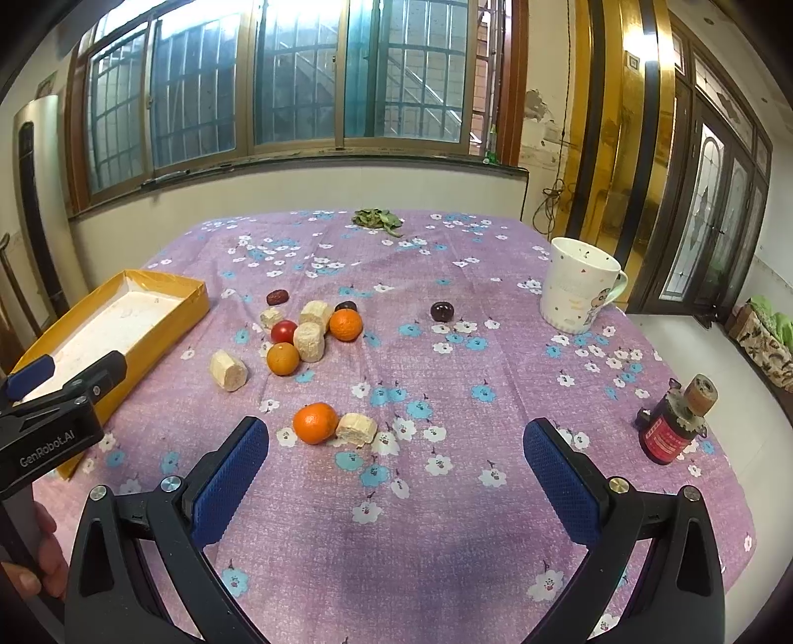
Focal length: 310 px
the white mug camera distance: 0.32 m.
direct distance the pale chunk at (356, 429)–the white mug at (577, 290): 0.29 m.
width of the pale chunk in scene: 0.03 m.
